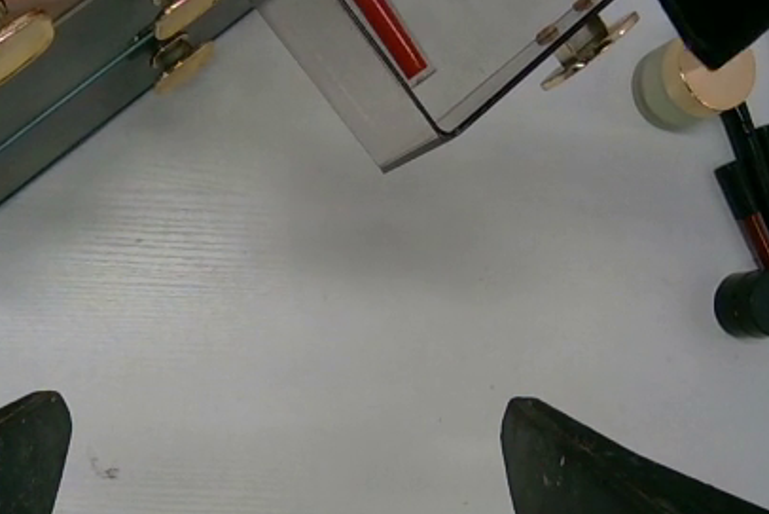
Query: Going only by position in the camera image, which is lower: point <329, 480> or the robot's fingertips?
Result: Point <329, 480>
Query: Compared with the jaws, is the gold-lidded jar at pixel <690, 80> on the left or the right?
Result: Right
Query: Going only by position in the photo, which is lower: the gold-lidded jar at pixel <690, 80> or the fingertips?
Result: The fingertips
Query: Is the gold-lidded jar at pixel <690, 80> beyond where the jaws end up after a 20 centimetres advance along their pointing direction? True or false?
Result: True
